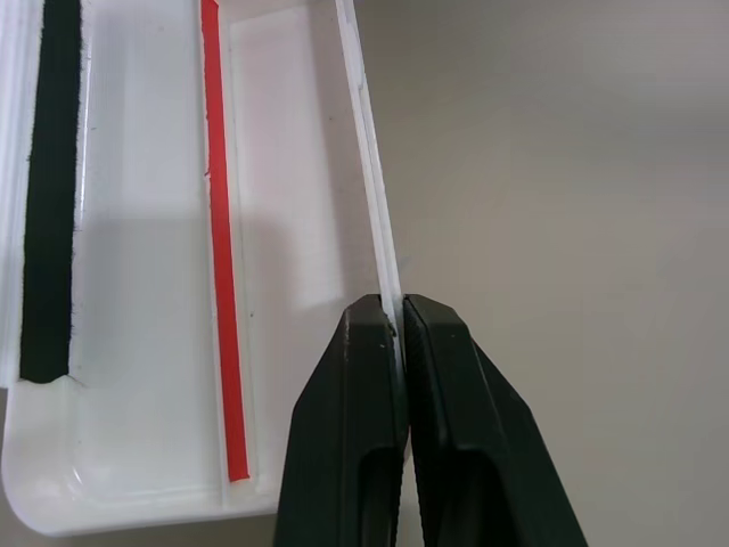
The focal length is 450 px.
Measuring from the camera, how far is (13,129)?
110 mm

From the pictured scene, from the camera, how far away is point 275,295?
0.417ft

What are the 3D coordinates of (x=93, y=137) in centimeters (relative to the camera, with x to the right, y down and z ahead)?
(-7.7, -4.0, 12.7)

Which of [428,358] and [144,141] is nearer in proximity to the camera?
[428,358]

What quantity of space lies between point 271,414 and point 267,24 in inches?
4.99

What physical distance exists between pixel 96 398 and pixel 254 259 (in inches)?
2.21

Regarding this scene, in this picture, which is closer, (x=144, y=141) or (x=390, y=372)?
(x=390, y=372)

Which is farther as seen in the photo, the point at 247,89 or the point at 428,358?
the point at 247,89

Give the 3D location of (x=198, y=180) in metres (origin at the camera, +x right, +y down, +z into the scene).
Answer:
(-0.048, -0.028, 0.130)

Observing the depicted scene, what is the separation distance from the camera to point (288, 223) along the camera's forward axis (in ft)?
0.41

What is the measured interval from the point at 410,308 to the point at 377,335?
1.7 cm

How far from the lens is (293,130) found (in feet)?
0.43

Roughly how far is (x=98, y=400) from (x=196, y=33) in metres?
0.12

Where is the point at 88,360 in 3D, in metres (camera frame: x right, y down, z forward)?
(-0.076, 0.023, 0.121)

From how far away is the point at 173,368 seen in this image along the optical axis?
120 mm

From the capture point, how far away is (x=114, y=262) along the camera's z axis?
0.13 m

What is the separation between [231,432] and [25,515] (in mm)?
48

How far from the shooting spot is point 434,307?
8.7 cm

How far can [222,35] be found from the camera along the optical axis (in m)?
0.15

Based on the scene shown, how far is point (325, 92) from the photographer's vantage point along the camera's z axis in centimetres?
13.3

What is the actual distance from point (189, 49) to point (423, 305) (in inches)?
4.65
